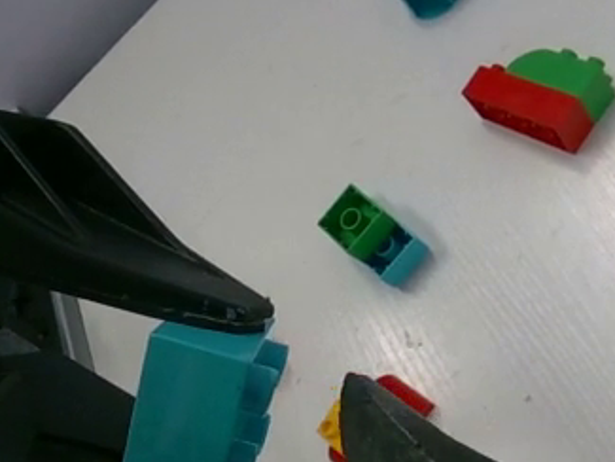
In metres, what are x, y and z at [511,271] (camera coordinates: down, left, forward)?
(0.023, -0.110, 0.420)

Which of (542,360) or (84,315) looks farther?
(84,315)

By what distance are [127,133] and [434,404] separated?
0.38 metres

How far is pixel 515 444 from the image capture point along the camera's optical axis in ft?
1.26

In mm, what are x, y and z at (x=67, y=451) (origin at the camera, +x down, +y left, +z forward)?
(44, 48, 143)

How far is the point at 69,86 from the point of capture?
782 mm

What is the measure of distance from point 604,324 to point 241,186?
0.895 ft

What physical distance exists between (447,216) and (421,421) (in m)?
0.35

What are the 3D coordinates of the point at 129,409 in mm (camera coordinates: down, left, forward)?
(41, 41, 166)

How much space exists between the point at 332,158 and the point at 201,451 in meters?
0.40

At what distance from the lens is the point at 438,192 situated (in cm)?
46.4

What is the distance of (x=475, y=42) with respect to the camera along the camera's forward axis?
1.604ft

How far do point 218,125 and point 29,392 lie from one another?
0.47 metres

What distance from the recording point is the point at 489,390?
40.2 cm

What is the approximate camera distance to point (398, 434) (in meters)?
0.11

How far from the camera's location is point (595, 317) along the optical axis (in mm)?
388

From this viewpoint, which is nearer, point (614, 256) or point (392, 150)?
point (614, 256)

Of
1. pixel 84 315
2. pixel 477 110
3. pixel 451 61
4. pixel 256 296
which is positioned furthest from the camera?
pixel 84 315

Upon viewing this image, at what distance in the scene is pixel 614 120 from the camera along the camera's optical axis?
1.382ft

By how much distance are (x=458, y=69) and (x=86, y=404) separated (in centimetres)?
38.3

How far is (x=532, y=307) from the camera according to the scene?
1.335 ft

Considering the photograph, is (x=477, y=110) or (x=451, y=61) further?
(x=451, y=61)

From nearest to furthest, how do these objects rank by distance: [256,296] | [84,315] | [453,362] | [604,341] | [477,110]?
1. [256,296]
2. [604,341]
3. [453,362]
4. [477,110]
5. [84,315]
